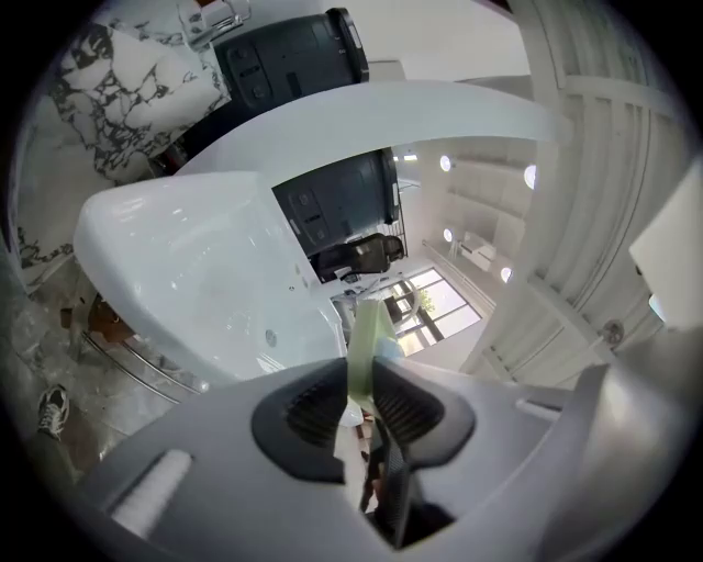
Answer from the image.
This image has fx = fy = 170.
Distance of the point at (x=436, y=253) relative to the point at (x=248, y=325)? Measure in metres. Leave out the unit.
7.03
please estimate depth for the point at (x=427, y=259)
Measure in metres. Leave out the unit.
6.83
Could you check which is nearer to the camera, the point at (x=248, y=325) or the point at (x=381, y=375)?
point at (x=381, y=375)
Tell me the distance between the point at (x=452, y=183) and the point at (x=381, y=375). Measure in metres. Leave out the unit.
7.04
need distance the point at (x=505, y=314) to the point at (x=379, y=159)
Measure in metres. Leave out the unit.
2.82
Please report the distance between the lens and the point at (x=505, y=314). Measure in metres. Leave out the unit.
2.02
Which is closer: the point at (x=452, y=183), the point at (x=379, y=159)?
point at (x=379, y=159)
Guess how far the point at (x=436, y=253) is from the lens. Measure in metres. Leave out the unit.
6.29
